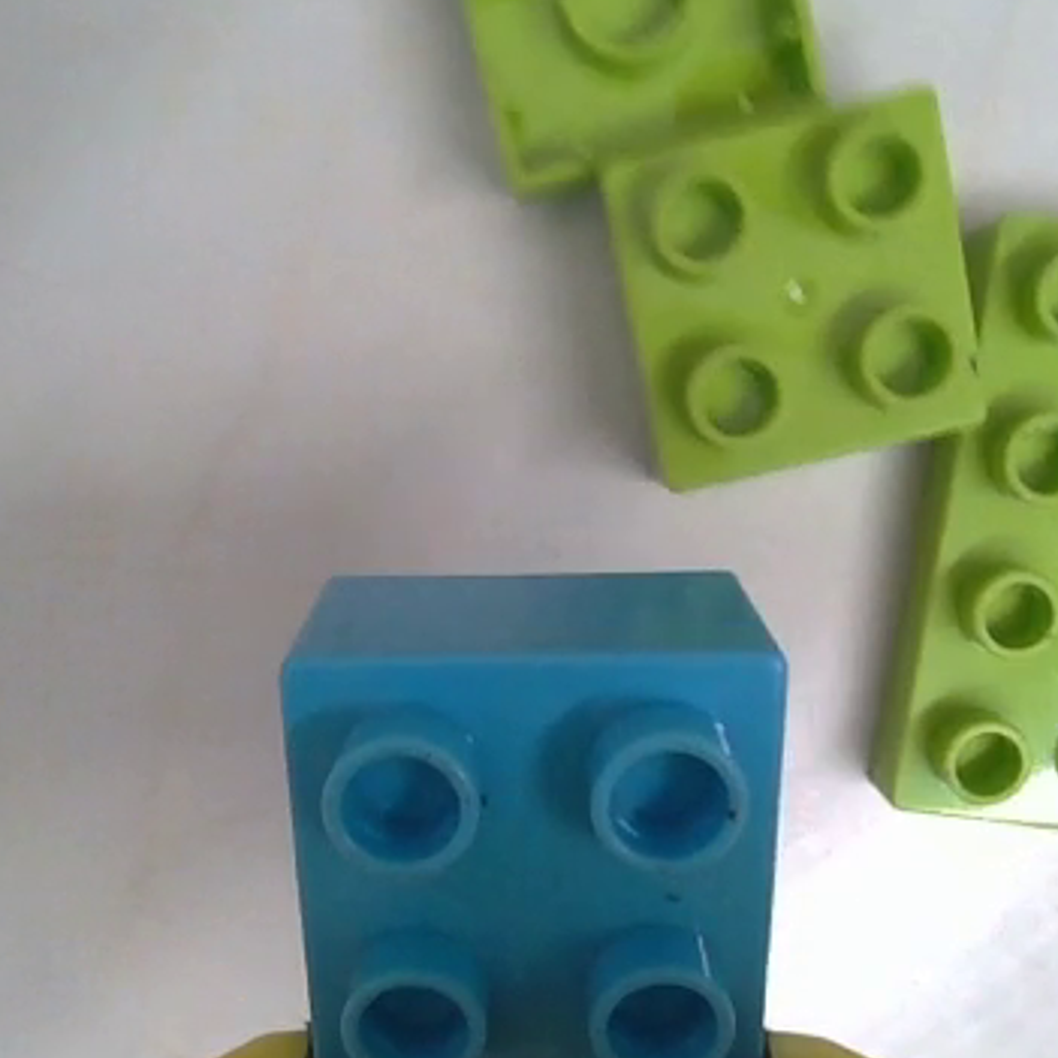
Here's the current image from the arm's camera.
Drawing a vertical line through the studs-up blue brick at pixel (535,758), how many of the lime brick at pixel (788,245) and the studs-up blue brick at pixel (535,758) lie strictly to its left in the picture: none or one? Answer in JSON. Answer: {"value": "none"}
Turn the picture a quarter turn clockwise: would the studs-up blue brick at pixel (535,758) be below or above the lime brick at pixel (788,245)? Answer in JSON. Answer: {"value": "above"}
